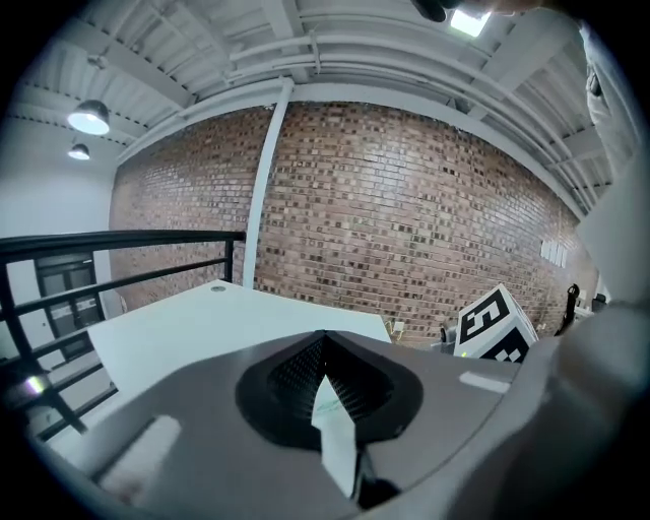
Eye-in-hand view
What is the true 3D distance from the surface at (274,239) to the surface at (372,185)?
933 mm
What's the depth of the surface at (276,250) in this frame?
1300 mm
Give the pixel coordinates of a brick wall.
(406,202)
